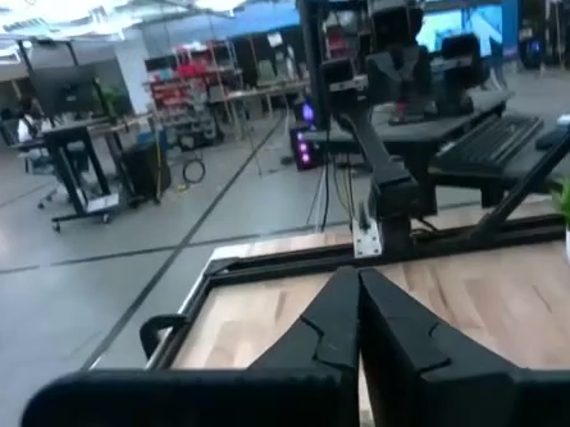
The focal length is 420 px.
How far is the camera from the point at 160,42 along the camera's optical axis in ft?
16.320

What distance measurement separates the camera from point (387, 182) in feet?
2.280

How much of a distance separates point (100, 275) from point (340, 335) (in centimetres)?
334.0

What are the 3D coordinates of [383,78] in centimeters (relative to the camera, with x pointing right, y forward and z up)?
(11.2, 46.1, 15.3)

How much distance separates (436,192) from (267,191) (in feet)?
10.209

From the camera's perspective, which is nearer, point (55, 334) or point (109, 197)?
point (55, 334)

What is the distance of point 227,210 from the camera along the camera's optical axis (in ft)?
12.507

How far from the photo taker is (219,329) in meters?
0.675

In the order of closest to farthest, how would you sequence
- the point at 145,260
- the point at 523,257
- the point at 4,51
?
the point at 523,257 → the point at 145,260 → the point at 4,51

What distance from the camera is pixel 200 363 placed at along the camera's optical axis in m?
0.604

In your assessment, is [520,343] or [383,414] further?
[520,343]

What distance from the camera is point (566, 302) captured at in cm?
54.0

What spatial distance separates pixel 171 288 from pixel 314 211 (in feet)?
4.170

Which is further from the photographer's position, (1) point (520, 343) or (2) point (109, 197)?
(2) point (109, 197)

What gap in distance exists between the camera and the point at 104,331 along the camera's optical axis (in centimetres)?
237.3

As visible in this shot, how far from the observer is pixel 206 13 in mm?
4906

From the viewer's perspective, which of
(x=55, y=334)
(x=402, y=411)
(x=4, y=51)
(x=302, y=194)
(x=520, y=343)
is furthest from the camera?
(x=4, y=51)

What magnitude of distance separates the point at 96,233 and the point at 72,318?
4.830 ft

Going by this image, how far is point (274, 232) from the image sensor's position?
315.2 centimetres

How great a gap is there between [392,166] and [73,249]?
3548 mm

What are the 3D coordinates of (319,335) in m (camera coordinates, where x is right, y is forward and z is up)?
(0.006, 0.068, -0.020)

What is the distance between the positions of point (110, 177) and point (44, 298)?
2018mm

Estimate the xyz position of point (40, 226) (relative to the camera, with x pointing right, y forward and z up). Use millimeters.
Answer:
(-2465, 4399, -135)
